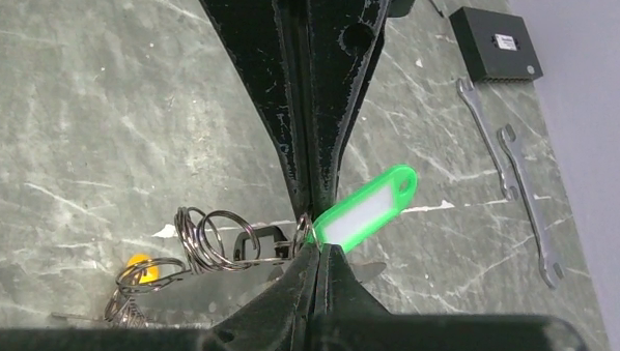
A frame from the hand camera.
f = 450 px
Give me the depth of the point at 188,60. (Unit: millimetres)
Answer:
375 mm or so.
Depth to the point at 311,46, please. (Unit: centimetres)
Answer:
That's 11.2 cm.
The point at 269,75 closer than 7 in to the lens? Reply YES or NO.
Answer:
YES.
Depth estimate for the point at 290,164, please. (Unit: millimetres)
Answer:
Close to 141 mm.
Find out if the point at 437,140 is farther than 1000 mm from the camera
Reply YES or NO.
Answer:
NO.
